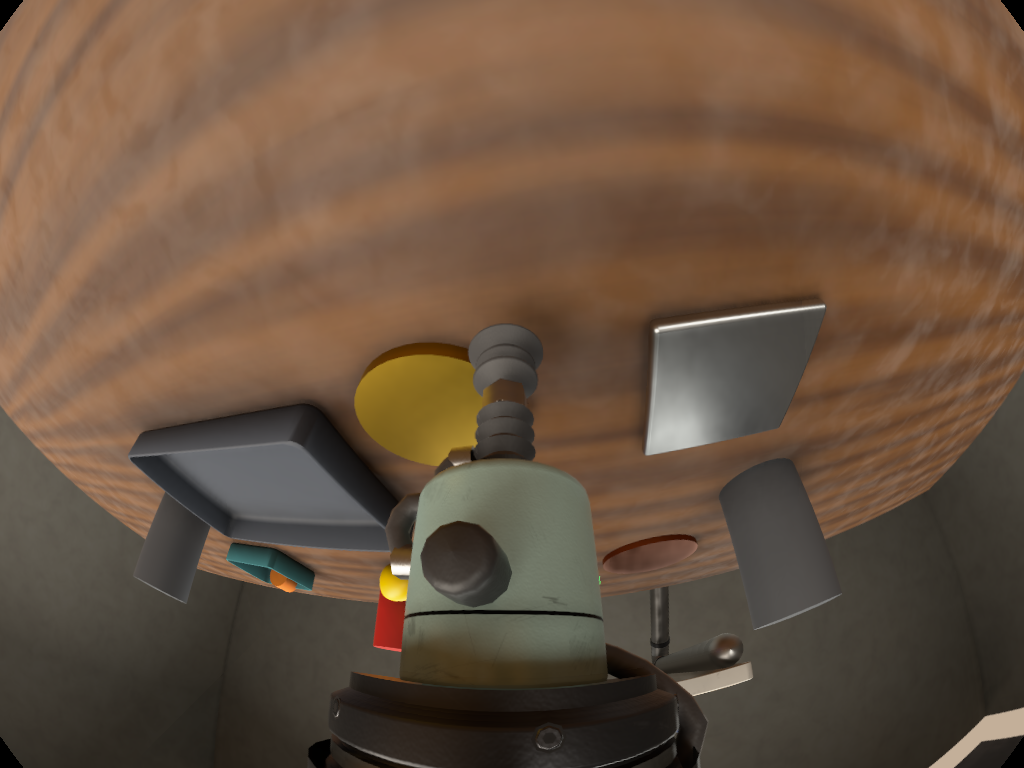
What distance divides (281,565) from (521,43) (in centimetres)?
50.8

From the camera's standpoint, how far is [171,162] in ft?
0.269

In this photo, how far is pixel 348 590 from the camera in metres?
0.482

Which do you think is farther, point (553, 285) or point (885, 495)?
point (885, 495)

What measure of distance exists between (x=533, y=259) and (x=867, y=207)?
149 millimetres

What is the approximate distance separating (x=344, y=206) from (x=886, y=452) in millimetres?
470

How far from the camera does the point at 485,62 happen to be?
77 mm

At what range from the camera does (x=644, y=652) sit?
9.406ft

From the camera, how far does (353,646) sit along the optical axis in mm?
3396

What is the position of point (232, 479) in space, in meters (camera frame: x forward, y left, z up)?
(0.237, 0.226, -0.077)

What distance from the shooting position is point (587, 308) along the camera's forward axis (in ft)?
0.454

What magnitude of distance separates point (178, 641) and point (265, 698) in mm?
1373

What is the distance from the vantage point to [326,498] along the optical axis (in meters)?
0.245

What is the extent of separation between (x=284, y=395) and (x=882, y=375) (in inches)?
14.44

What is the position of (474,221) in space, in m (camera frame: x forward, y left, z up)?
(0.114, 0.012, 0.053)

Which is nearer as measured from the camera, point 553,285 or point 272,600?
point 553,285

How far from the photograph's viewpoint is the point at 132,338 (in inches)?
5.44

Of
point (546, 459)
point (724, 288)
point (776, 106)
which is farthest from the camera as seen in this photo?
point (546, 459)

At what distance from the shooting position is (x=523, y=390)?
0.108 meters

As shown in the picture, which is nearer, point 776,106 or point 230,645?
point 776,106

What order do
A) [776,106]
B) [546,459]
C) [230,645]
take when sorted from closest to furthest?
[776,106] → [546,459] → [230,645]

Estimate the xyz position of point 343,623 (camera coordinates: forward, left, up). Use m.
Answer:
(3.623, 2.069, -2.941)

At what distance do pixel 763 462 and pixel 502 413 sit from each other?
227 millimetres
